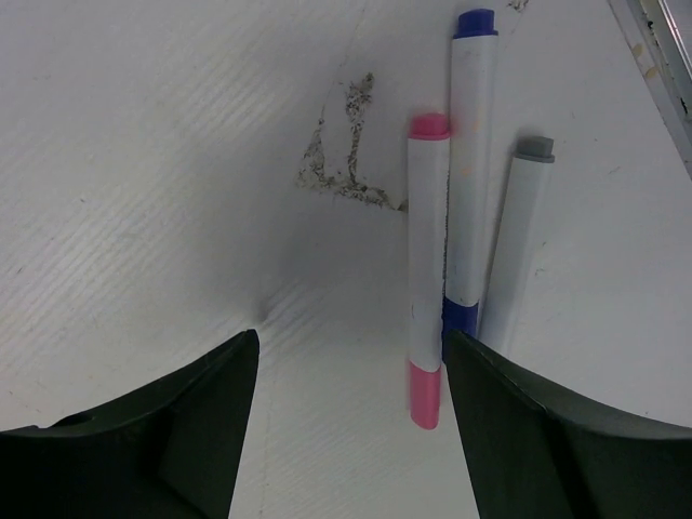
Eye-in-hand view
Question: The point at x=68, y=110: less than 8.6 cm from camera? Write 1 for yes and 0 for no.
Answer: 0

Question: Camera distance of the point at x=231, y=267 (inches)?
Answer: 6.0

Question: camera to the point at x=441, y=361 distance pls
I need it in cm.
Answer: 17.3

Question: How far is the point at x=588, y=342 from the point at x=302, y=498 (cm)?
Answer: 14.7

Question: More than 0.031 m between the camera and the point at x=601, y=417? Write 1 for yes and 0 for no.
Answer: 1

